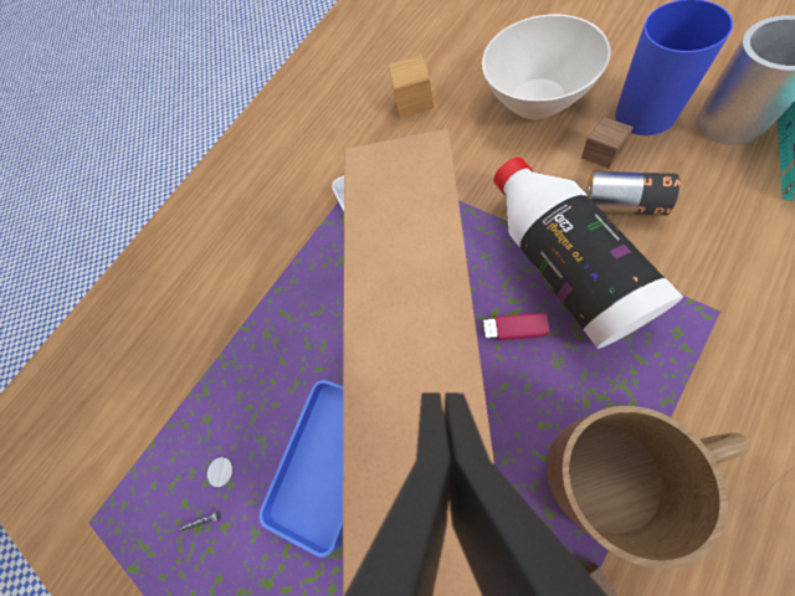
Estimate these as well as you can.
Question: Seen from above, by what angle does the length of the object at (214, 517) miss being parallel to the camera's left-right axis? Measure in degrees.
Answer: 18

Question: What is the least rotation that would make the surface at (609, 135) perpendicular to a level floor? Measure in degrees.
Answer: 90

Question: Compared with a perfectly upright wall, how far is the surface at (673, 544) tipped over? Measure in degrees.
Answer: 0

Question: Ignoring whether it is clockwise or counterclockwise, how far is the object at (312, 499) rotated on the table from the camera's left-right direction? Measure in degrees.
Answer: 69

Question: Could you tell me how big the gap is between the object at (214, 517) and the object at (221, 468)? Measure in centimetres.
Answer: 1.7

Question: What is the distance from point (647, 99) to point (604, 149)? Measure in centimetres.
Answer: 4.9

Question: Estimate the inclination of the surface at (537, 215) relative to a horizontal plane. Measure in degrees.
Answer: 35

